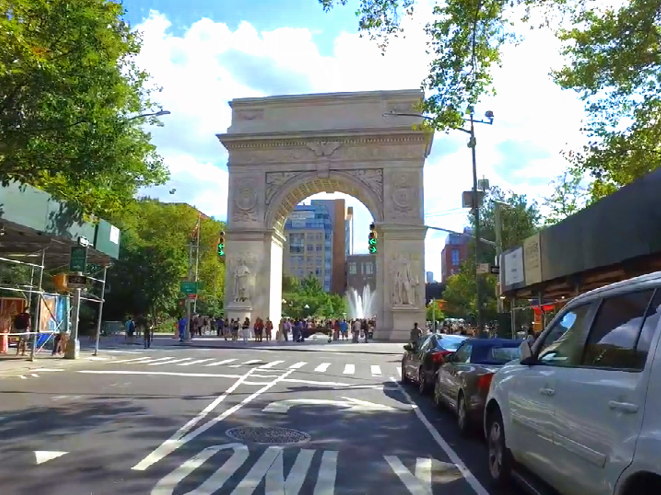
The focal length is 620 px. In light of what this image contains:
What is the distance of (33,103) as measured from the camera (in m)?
13.6

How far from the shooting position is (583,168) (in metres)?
21.4

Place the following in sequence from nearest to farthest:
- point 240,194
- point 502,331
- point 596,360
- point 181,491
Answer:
point 596,360
point 181,491
point 502,331
point 240,194

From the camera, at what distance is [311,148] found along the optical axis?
4683 cm

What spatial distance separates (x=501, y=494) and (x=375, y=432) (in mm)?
3172

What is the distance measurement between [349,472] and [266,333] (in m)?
36.7

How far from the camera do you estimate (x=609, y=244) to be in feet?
38.8

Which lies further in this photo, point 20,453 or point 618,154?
point 618,154

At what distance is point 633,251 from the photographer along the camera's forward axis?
1078 centimetres

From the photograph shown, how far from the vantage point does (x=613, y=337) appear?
4.05 m

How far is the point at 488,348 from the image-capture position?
10344 mm

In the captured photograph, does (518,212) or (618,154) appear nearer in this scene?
(618,154)

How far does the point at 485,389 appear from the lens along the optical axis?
840 centimetres

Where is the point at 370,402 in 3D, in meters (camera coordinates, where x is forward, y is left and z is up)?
(12.06, -0.77, -3.00)

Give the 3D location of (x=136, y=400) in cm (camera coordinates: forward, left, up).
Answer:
(1093, 347, -273)

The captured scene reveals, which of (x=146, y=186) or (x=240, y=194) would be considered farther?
(x=240, y=194)

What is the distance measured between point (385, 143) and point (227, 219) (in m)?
13.3

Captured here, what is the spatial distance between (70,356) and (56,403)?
11.5m

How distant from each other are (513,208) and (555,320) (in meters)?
52.0

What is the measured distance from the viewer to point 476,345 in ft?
34.0

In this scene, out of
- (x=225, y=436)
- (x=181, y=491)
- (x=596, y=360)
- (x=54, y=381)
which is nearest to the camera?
(x=596, y=360)

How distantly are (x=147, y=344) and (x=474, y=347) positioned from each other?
78.8 ft

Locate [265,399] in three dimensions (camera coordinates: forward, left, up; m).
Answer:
(11.64, 1.22, -2.87)
